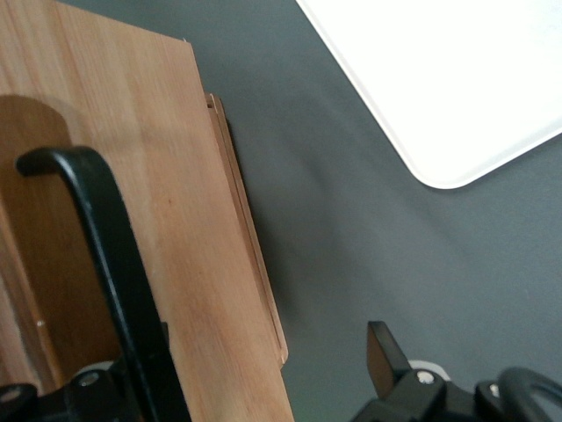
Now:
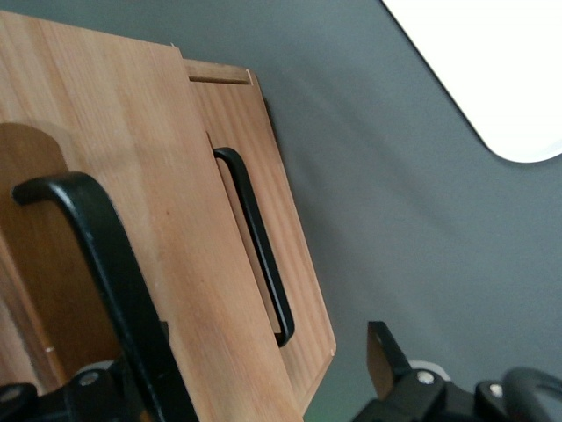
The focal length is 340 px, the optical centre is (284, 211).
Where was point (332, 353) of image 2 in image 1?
[283, 361]
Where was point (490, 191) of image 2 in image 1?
[418, 213]
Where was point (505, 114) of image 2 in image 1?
[427, 144]
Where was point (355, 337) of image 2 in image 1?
[305, 346]
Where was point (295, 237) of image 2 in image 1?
[249, 248]
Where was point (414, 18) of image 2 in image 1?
[351, 55]
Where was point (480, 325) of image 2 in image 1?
[413, 338]
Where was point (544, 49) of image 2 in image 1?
[456, 89]
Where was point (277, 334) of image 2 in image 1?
hidden
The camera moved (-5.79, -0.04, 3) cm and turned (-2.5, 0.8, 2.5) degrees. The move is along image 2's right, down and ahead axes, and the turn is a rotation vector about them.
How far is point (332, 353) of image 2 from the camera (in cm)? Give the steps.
Same point in image 1: (283, 361)
Lens distortion: small
Without the rotation = (283, 361) rotated by (2.5, -0.8, -2.5) degrees = (284, 344)
Parallax in x = 284 − 332 = -48 px
Pixels from centre = 284 − 284 = 0 px
Depth = (focal length × move right − pixels from centre × move ahead) / parallax = (340 × (-5.79) − 0 × 3) / (-48) = (-1968.6 − 0) / (-48) = -1968.6 / (-48) = 41.0 cm
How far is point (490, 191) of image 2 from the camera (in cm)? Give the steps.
Same point in image 1: (418, 213)
Lens distortion: small
Without the rotation = (418, 213) rotated by (2.5, -0.8, -2.5) degrees = (412, 192)
Parallax in x = 412 − 490 = -78 px
Pixels from centre = 412 − 284 = 128 px
Depth = (focal length × move right − pixels from centre × move ahead) / parallax = (340 × (-5.79) − 128 × 3) / (-78) = (-1968.6 − 384) / (-78) = -2352.6 / (-78) = 30.2 cm
